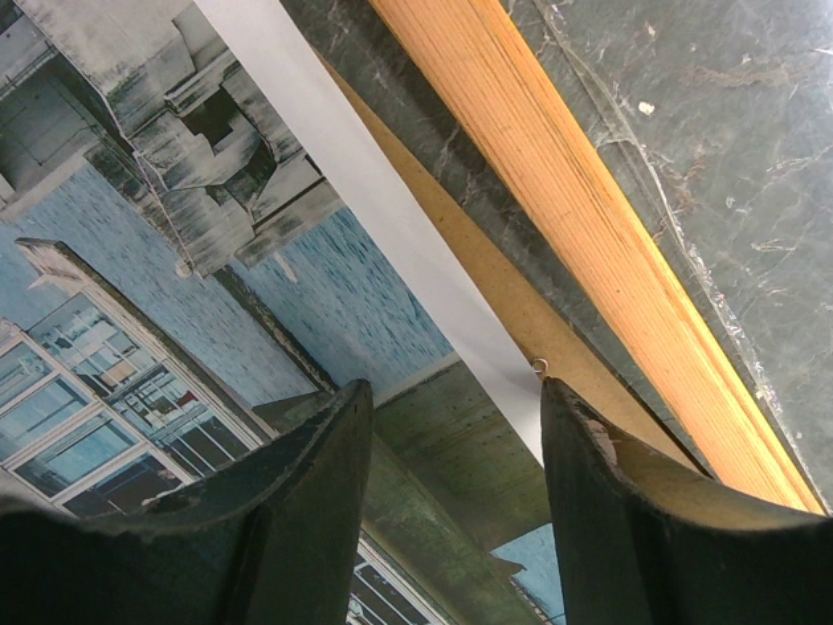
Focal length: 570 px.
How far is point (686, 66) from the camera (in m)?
0.125
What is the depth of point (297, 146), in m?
0.124
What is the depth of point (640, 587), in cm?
6.5
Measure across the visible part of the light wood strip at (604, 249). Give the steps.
Actual size ≈ 1.9 cm
Opposite edges: (572, 273), (640, 223)
Size in the image = √((640 - 572)² + (273 - 223)²) = 84 px
